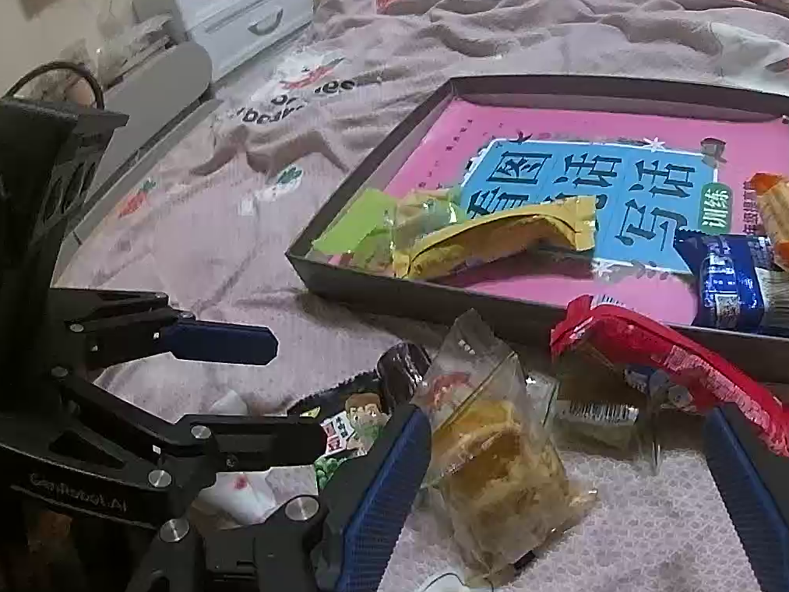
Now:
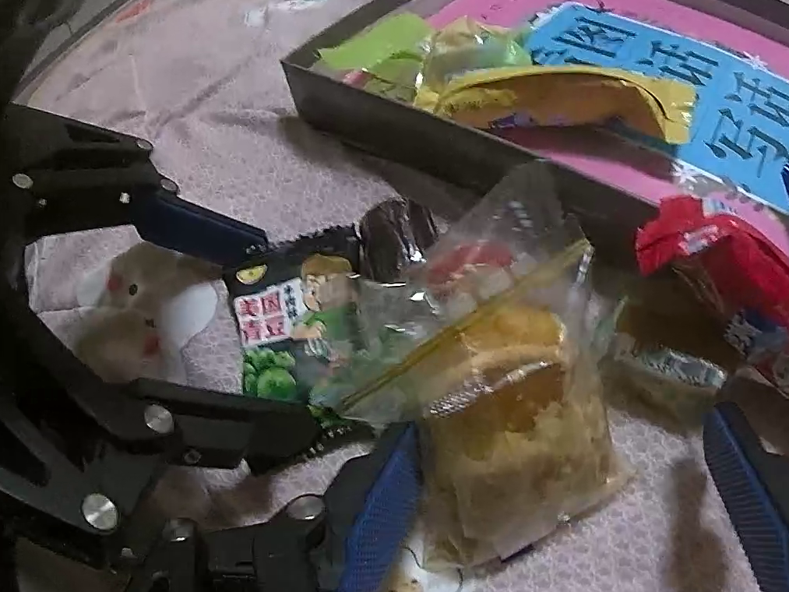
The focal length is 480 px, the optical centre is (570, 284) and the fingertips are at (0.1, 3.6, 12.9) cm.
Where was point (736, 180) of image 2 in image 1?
[643, 260]
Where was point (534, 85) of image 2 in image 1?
[473, 236]
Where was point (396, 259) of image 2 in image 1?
[408, 387]
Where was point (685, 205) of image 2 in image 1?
[582, 303]
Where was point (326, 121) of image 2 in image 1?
[331, 292]
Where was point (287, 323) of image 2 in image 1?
[342, 440]
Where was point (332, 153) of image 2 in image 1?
[342, 316]
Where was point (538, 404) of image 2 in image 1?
[508, 458]
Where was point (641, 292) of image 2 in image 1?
[572, 368]
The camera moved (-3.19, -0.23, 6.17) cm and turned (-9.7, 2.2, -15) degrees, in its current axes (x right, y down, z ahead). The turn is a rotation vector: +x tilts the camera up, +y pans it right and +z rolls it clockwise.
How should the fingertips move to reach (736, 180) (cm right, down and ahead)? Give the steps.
In image 1: (643, 260)
Lens distortion: too large to triangulate
Depth: about 18.8 cm
Right of the camera: about 6.9 cm
Down from the camera: about -4.4 cm
From the fingertips = (right, down, depth) - fingertips = (6.9, -4.4, 18.8) - (0.1, 3.6, 12.9) = (6.8, -8.0, 5.9) cm
Would the fingertips close on that exact spot? no
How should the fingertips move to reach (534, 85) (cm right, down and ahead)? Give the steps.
In image 1: (473, 236)
Lens distortion: small
Without the rotation = (473, 236) rotated by (9.7, -2.2, 15) degrees = (477, 124)
Shift in x = 477 - 534 = -57 px
Pixels from centre = 477 - 570 = -93 px
Depth = (focal length * move right - pixels from centre * move ahead) / shift = (480 * (-3.19) - (-93) * 6.17) / (-57) = (-1531.2 - (-573.81)) / (-57) = -957.39 / (-57) = 16.8 cm
Right of the camera: about -1.3 cm
Down from the camera: about -7.5 cm
From the fingertips = (right, down, depth) - fingertips = (-1.3, -7.5, 16.8) - (0.1, 3.6, 12.9) = (-1.4, -11.1, 3.9) cm
Would the fingertips close on that exact spot? no
